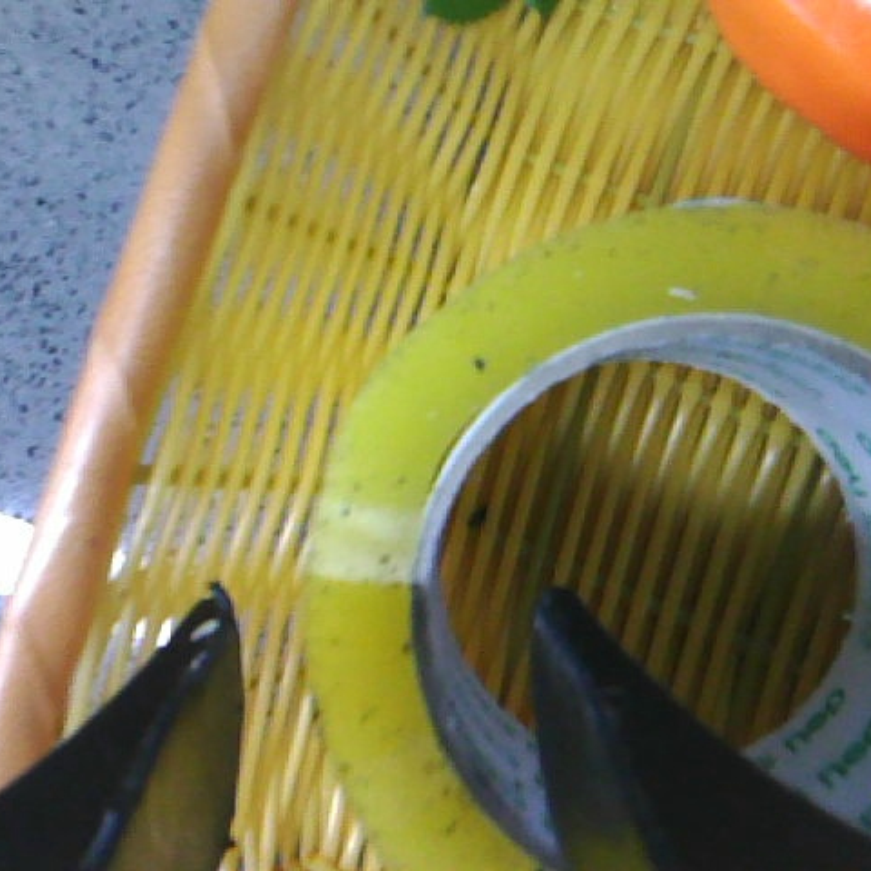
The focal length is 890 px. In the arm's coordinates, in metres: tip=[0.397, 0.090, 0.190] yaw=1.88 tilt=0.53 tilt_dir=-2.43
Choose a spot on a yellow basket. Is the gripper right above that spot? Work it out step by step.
Yellow basket: pixel (365, 153)
Going straight down, the gripper lands at: (393, 649)
Gap right in the image ≈ -0.008 m
Gap up in the image ≈ 0.084 m
Image right, in the arm's axes = (cos(yaw), sin(yaw)) = (cos(1.88), sin(1.88)) = (-0.304, 0.953)
Image up, in the arm's axes = (-sin(yaw), cos(yaw)) = (-0.953, -0.304)
Move = gap right × image right + gap up × image up = -0.008 × (-0.304, 0.953) + 0.084 × (-0.953, -0.304) = (-0.078, -0.033) m
New position = tip + move = (0.397, 0.090) + (-0.078, -0.033) = (0.319, 0.057) m
Distance to move = √((-0.078)² + (-0.033)²) = 0.085 m
Lined up (within 0.02 m)? 0.085 ≥ 0.02, so no
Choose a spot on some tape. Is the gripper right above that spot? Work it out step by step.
Tape: pixel (813, 309)
Going straight down, the gripper lands at: (393, 649)
Gap right in the image ≈ 0.060 m
Gap up in the image ≈ 0.045 m
Image right, in the arm's axes = (cos(yaw), sin(yaw)) = (cos(1.88), sin(1.88)) = (-0.304, 0.953)
Image up, in the arm's axes = (-sin(yaw), cos(yaw)) = (-0.953, -0.304)
Move = gap right × image right + gap up × image up = 0.060 × (-0.304, 0.953) + 0.045 × (-0.953, -0.304) = (-0.061, 0.043) m
New position = tip + move = (0.397, 0.090) + (-0.061, 0.043) = (0.336, 0.133) m
Distance to move = √((-0.061)² + 0.043²) = 0.075 m
Lined up (within 0.02 m)? 0.075 ≥ 0.02, so no
